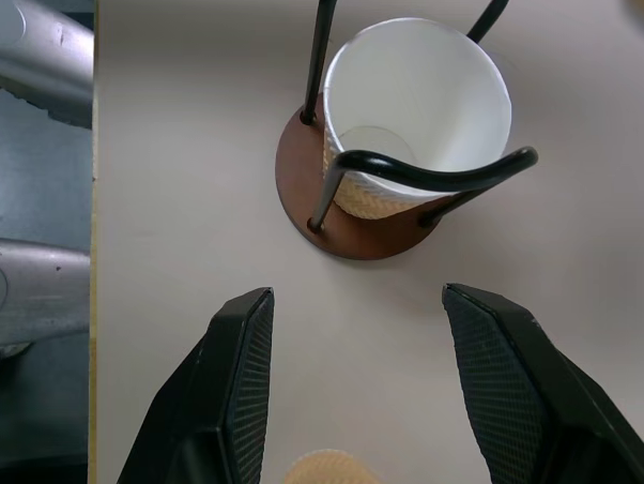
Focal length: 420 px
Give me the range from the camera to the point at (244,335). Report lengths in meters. 0.08m.
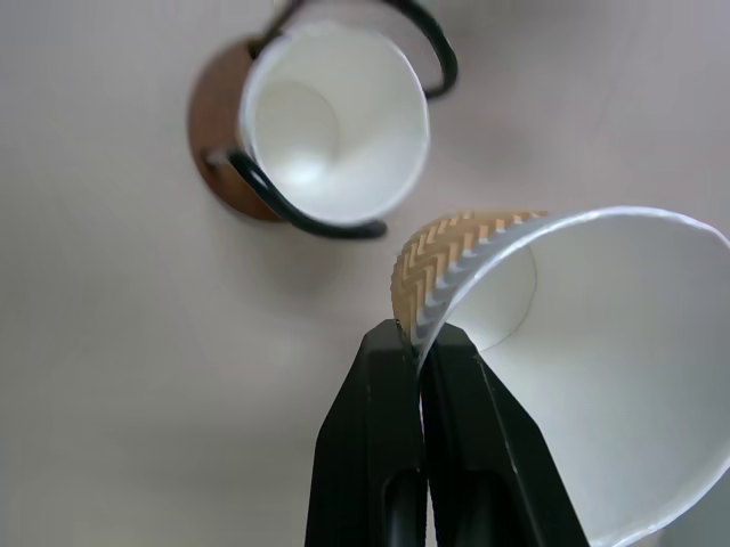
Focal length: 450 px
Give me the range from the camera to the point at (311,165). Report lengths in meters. 0.28m.
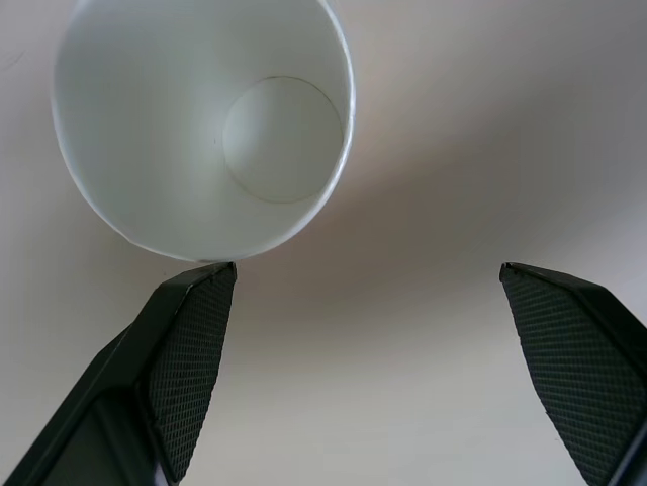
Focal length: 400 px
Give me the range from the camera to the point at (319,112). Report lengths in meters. 0.15m.
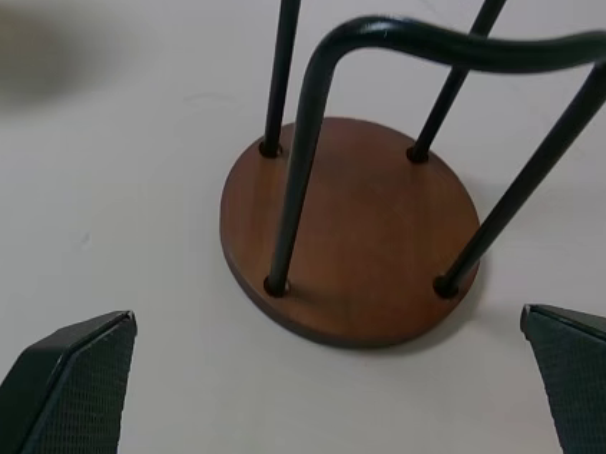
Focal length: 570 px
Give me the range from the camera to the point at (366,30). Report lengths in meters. 0.11m.
